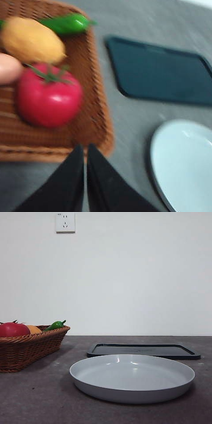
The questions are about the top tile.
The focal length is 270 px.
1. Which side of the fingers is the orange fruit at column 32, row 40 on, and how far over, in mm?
Left by 74 mm.
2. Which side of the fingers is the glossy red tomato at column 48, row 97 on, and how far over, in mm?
Left by 42 mm.
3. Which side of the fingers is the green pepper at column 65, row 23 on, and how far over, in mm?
Left by 33 mm.
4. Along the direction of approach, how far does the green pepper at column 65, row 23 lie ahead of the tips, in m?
0.327 m.
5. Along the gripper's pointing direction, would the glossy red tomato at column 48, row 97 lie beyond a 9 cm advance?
Yep.
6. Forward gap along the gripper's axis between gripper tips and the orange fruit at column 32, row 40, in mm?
264 mm.
